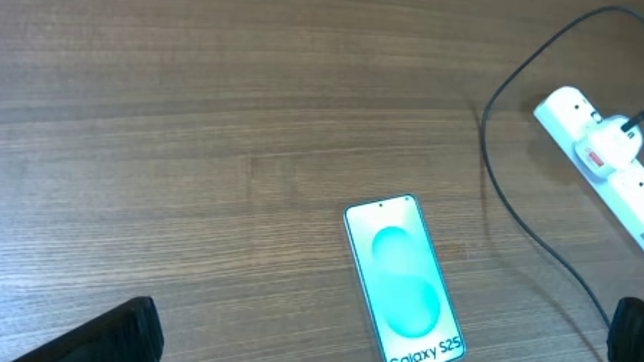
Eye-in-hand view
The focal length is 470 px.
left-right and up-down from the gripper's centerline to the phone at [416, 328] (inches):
right by 0.8, then down by 8.8
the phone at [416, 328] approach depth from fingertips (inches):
8.3
